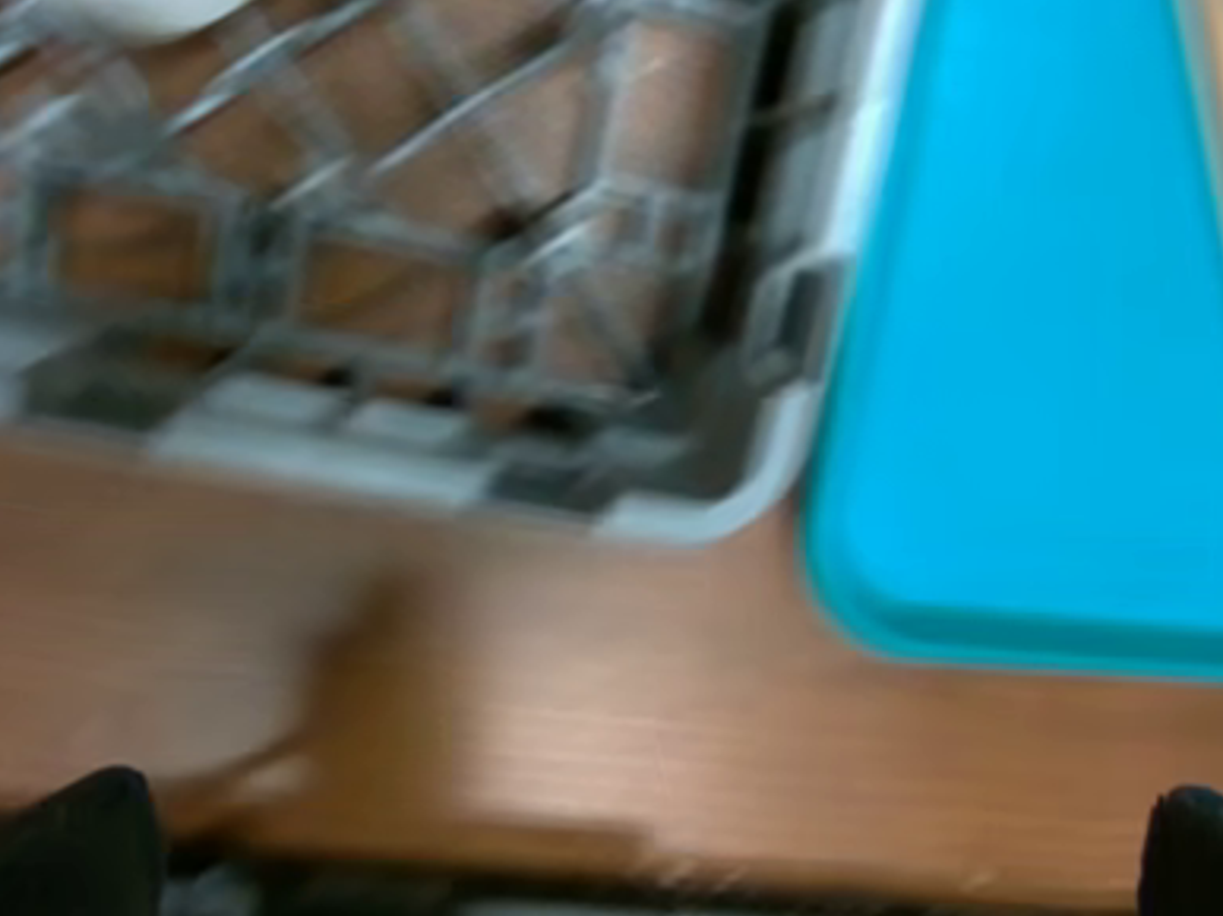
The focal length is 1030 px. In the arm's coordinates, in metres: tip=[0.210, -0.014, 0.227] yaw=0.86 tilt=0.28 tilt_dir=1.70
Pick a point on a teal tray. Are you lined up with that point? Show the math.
Teal tray: at (1063, 367)
Where the gripper would land: (527, 434)
Offset right in the picture ≈ 0.186 m
Offset up in the picture ≈ 0.002 m
Picture right, in the arm's axes = (cos(yaw), sin(yaw)) = (cos(0.86), sin(0.86)) = (0.652, 0.758)
Picture up, in the arm's axes = (-sin(yaw), cos(yaw)) = (-0.758, 0.652)
Move = offset right · picture right + offset up · picture up = 0.186 · (0.652, 0.758) + 0.002 · (-0.758, 0.652) = (0.120, 0.142) m
Target = tip + move = (0.210, -0.014) + (0.120, 0.142) = (0.330, 0.128) m
Length of the move = √(0.120² + 0.142²) = 0.186 m
Lined up (within 0.02 m)? 0.186 ≥ 0.02, so no
